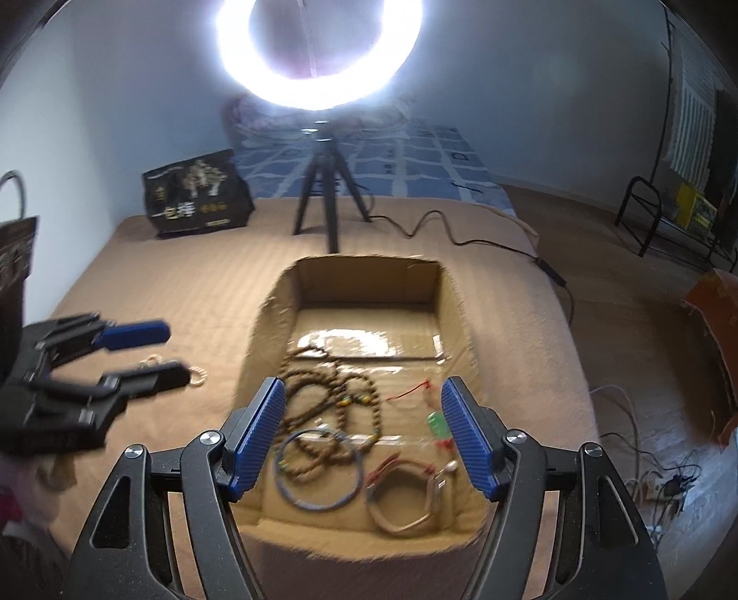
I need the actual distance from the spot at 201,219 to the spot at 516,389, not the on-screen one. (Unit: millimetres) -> 571 millimetres
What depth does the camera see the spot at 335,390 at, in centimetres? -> 24.2 centimetres
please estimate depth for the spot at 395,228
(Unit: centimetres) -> 45.1 centimetres
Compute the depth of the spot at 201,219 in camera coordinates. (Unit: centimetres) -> 46.5 centimetres
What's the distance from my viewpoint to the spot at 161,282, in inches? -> 15.2 inches
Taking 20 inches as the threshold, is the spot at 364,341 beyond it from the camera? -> No
